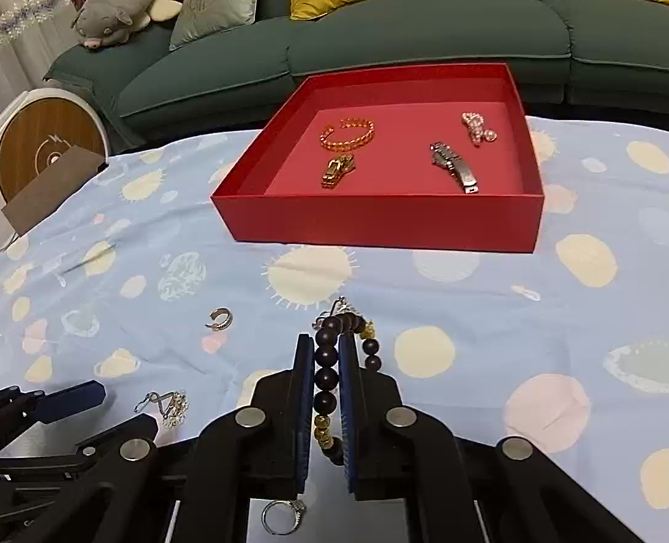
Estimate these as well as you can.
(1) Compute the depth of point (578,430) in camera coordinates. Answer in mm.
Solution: 149
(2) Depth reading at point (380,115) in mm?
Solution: 398
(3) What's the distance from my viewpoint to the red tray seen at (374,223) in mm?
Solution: 249
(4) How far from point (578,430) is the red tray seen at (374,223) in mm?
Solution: 180
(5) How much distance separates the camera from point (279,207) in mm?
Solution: 262
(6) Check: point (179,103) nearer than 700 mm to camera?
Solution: nope
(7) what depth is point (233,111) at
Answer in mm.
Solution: 981
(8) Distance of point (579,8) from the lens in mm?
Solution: 613
